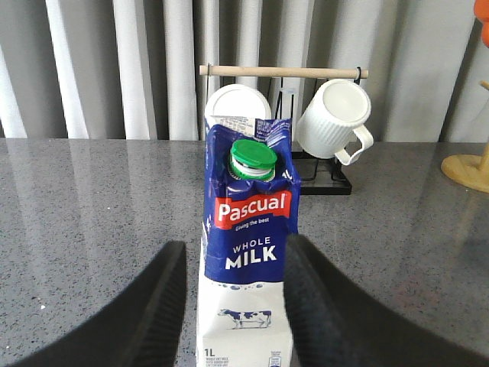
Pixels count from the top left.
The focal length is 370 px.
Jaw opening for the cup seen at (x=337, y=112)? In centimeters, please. Around 9.8 centimeters
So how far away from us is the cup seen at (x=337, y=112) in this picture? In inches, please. Around 19.3 inches
